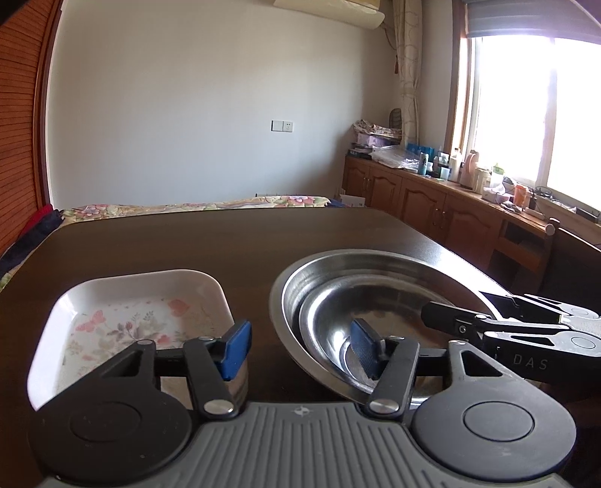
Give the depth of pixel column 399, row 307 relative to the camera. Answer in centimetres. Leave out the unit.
21.8

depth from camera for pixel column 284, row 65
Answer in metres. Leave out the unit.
1.785

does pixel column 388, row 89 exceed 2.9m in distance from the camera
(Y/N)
N

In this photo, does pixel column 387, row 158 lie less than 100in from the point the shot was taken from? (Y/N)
Y

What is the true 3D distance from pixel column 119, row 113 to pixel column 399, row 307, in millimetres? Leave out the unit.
2228

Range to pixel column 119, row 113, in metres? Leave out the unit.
1.490

